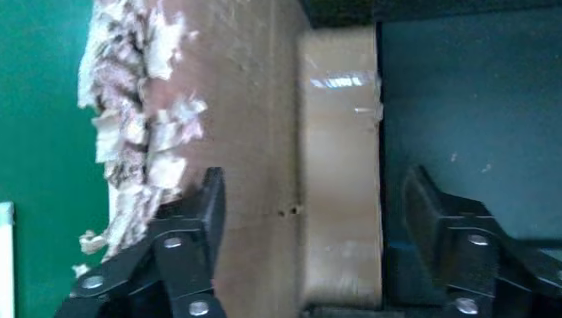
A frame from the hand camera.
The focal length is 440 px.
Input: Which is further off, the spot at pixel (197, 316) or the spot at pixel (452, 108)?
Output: spot at pixel (452, 108)
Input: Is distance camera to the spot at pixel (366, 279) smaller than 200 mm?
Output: No
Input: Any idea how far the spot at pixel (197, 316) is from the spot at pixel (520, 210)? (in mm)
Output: 300
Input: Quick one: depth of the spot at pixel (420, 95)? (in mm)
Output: 339
